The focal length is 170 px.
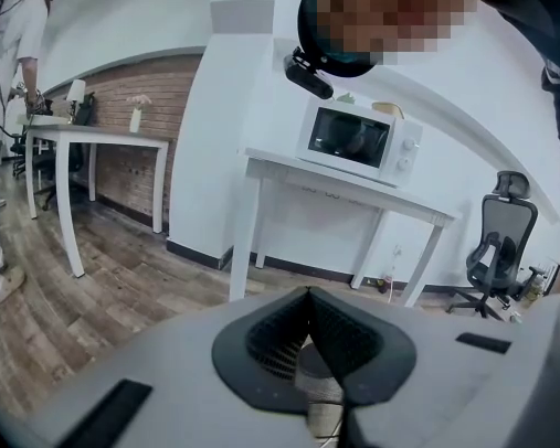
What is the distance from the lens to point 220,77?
744 millimetres

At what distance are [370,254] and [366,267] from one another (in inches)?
4.41

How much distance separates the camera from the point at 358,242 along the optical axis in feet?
3.64

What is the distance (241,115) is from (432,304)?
6.413 ft

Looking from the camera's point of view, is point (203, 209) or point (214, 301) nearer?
point (214, 301)

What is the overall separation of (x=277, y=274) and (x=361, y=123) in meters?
1.08

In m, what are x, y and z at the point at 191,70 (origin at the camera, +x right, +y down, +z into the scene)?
(-0.734, -1.142, 0.916)

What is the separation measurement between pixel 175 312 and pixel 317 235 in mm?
957

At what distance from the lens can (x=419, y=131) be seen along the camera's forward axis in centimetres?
40.2

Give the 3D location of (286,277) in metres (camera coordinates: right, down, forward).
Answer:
(0.042, 0.391, 1.193)

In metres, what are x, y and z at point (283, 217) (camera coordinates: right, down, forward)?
(0.022, -0.041, 1.138)

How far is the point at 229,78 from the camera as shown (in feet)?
2.43

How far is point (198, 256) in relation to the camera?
3.662 ft

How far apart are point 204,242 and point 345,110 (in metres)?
1.07

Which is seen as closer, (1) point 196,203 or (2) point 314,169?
(2) point 314,169

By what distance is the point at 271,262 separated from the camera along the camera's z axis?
1264 mm

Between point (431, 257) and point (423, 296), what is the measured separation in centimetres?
98.1

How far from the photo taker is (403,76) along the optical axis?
593mm

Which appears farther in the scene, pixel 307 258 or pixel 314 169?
pixel 307 258

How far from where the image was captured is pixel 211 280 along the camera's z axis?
3.318 feet

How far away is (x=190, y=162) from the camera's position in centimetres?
92.8
